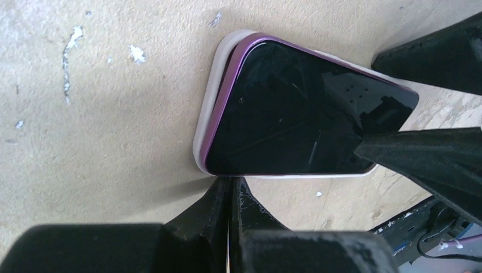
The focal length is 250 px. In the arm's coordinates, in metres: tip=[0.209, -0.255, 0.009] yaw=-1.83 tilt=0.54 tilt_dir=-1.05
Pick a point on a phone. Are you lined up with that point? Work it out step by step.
Phone: pixel (298, 107)
Where the gripper would land: (229, 176)
Error right in the picture ≈ 0.032 m
Error up in the picture ≈ 0.047 m
Picture right, in the arm's axes = (cos(yaw), sin(yaw)) = (cos(-1.83), sin(-1.83)) = (-0.256, -0.967)
Picture up, in the arm's axes = (-sin(yaw), cos(yaw)) = (0.967, -0.256)
Move = error right × picture right + error up × picture up = 0.032 × (-0.256, -0.967) + 0.047 × (0.967, -0.256) = (0.037, -0.043) m
Target = tip + move = (0.209, -0.255) + (0.037, -0.043) = (0.246, -0.298) m
Length of the move = √(0.037² + (-0.043)²) = 0.057 m
Lined up (within 0.02 m)? 0.057 ≥ 0.02, so no
